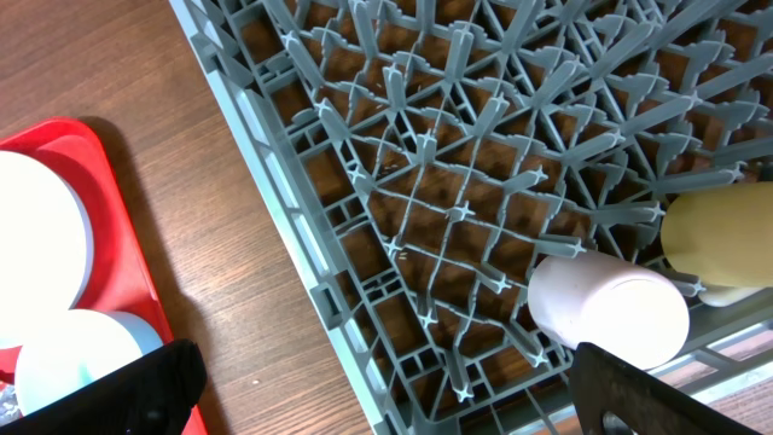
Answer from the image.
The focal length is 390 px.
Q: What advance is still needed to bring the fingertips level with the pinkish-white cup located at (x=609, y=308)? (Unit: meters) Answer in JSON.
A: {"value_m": 0.103}
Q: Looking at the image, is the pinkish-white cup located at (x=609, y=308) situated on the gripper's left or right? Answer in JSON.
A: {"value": "right"}
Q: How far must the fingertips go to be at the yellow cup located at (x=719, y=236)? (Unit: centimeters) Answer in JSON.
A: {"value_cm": 26.5}
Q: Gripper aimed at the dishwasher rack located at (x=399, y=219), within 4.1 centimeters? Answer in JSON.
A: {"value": false}
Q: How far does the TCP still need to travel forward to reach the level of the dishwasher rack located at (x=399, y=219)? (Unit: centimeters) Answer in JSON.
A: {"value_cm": 23.3}
